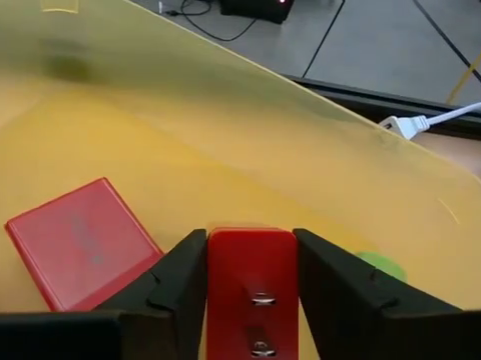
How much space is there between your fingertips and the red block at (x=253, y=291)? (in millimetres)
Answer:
Around 21 millimeters.
